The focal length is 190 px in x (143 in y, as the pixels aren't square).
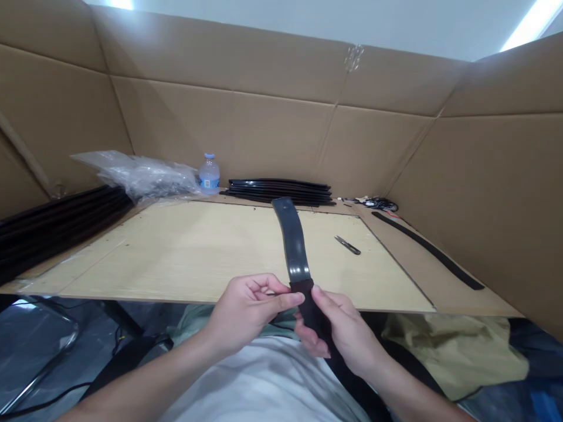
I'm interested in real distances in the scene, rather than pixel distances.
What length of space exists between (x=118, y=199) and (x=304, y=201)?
59.7 cm

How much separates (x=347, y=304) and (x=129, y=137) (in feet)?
3.105

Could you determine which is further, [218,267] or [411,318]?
[411,318]

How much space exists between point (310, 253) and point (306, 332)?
0.265m

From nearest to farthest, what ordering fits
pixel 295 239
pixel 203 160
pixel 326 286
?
pixel 295 239, pixel 326 286, pixel 203 160

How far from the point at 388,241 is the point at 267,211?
15.39 inches

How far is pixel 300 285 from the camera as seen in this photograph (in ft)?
0.725

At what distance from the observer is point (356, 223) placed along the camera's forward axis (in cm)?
65.3

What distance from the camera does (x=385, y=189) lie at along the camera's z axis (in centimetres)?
83.2

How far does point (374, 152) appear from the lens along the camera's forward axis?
28.48 inches

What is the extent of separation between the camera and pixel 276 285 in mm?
226

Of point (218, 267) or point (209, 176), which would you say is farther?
point (209, 176)

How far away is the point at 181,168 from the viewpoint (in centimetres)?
68.4

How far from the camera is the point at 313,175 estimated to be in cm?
77.4

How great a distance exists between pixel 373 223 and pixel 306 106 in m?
0.572

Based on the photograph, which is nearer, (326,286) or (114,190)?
(326,286)

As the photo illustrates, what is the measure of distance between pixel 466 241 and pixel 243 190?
73.3 cm

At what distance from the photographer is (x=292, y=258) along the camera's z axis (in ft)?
0.735

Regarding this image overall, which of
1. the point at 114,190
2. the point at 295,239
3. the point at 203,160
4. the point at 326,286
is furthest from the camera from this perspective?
the point at 203,160

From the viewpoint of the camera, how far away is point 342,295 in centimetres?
23.9

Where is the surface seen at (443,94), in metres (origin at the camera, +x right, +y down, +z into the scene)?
(0.514, -0.494, 0.599)

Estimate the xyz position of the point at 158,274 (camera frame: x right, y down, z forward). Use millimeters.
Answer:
(-236, 162, 349)

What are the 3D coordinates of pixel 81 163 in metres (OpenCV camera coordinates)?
(-0.582, -0.183, 0.524)
